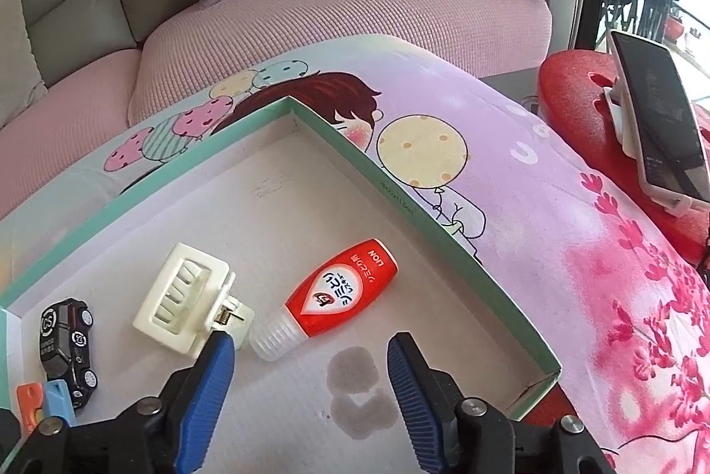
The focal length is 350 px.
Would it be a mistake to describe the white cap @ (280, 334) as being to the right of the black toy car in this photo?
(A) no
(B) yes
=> A
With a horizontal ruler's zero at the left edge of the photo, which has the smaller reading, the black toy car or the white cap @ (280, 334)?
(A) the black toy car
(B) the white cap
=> A
